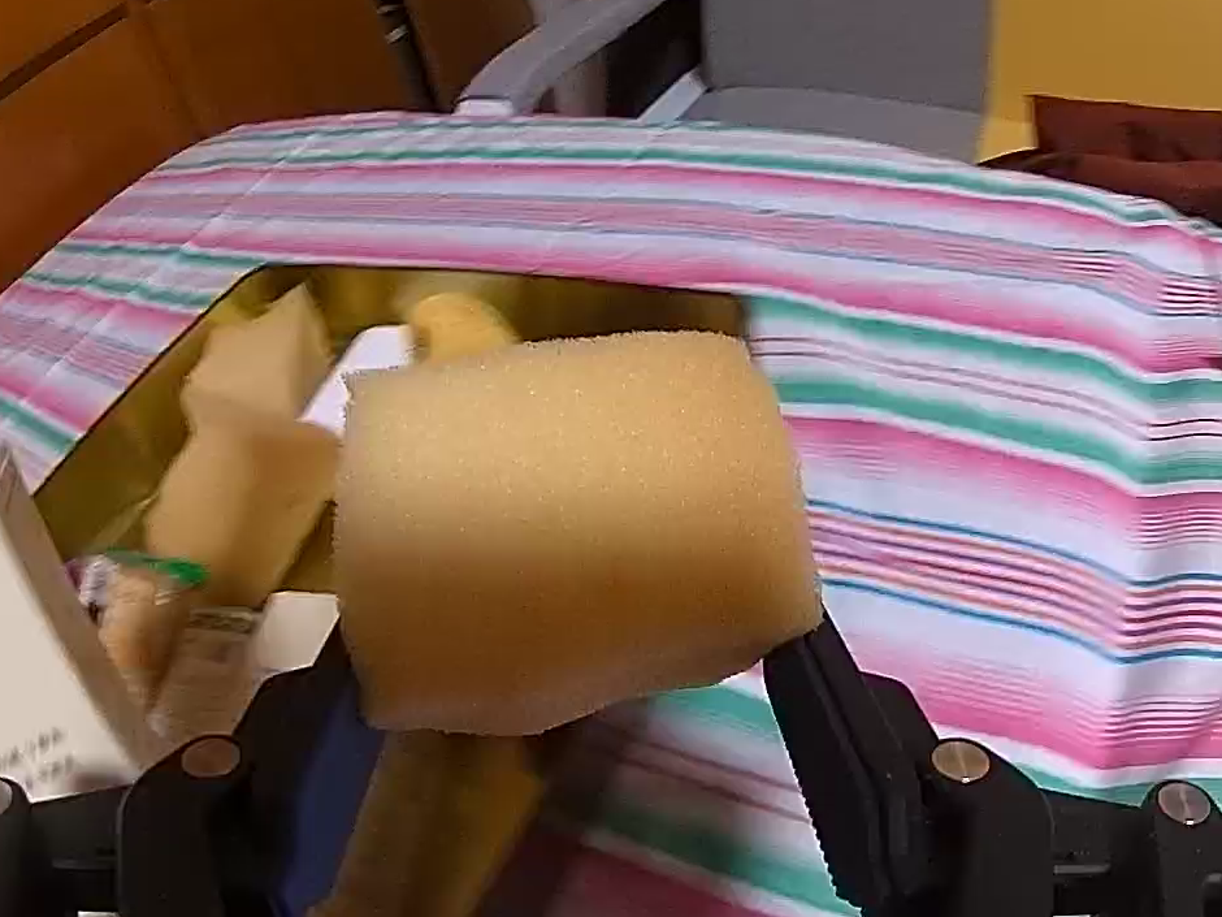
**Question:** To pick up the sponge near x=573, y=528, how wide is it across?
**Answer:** Best guess: 6.5cm.

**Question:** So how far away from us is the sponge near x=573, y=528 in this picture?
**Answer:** Roughly 10.3cm.

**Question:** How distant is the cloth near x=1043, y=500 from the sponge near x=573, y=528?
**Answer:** Around 22.2cm, point to point.

